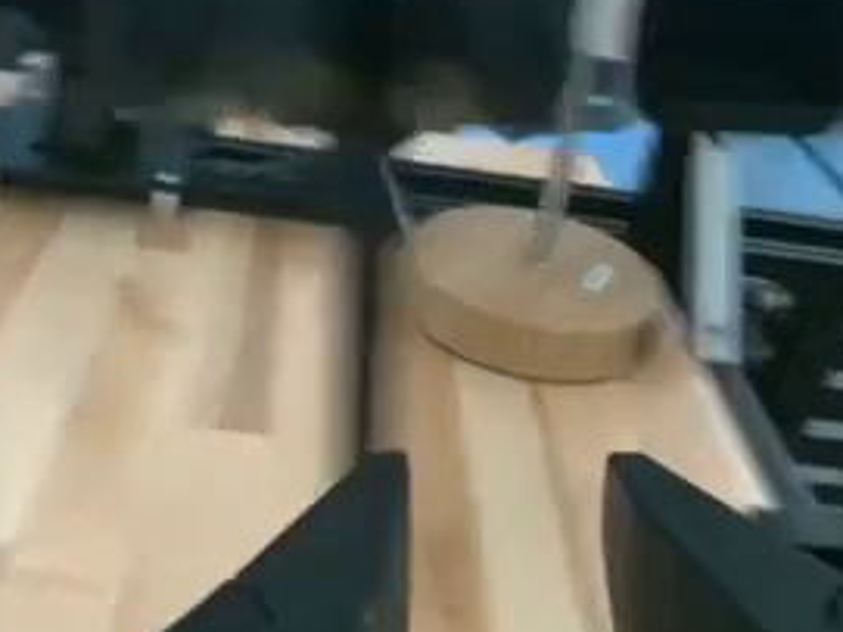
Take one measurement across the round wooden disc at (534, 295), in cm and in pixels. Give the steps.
Actual span ≈ 13.6 cm
Edge pixels: (410, 266), (655, 324)
Span in the image = √((655 − 410)² + (324 − 266)²) = 252 px
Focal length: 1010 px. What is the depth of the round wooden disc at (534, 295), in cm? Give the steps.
Depth = focal length × actual span ÷ span in the image = 1010 × 13.6 ÷ 252 = 54.5 cm
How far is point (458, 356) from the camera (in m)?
0.538
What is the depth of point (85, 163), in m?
0.618
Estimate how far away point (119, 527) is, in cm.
39.2
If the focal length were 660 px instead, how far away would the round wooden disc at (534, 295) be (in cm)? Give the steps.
Depth = focal length × actual span ÷ span in the image = 660 × 13.6 ÷ 252 = 35.6 cm
